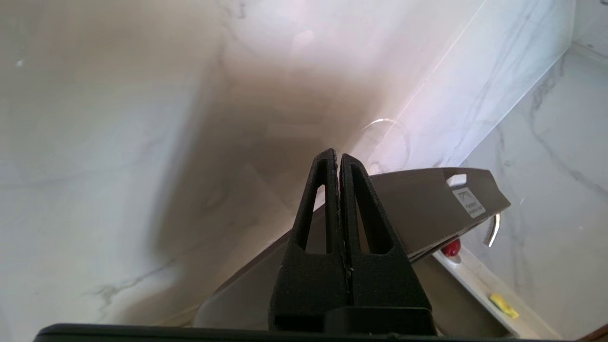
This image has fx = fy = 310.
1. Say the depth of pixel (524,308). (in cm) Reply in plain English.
82.3 cm or so.
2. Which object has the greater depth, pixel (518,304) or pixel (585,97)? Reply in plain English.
Looks like pixel (518,304).
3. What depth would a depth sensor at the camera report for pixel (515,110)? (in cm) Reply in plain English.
That's 79.9 cm.
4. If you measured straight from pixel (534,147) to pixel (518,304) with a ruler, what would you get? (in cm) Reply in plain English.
My estimate is 41.8 cm.
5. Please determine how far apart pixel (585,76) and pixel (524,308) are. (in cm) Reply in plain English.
approx 59.6 cm
